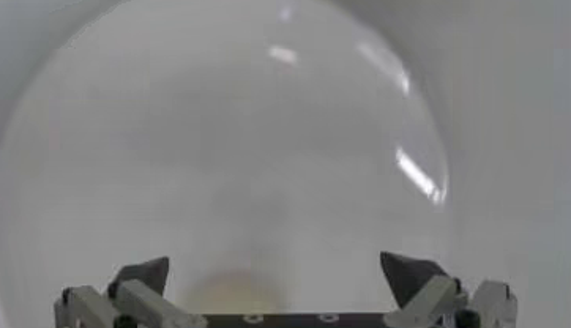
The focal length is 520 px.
What is the direct line distance between the point at [434, 57] and the plate located at [221, 149]?
Answer:
Roughly 18.5 centimeters.
Give the depth of the plate located at [221, 149] relative to the camera.
Answer:
Roughly 35.6 centimeters.
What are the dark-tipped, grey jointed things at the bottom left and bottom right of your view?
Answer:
They are the two fingers of a gripper.
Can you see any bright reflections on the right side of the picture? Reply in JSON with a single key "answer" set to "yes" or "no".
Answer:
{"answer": "yes"}
So how far is the point at [344, 156] from the point at [250, 197]?
Answer:
Roughly 7.6 centimeters.
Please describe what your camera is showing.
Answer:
A large, round, shiny pale object fills much of the view against a grey background, with two gripper fingers and a blurry yellowish patch at the bottom.
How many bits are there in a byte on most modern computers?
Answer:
Eight bits
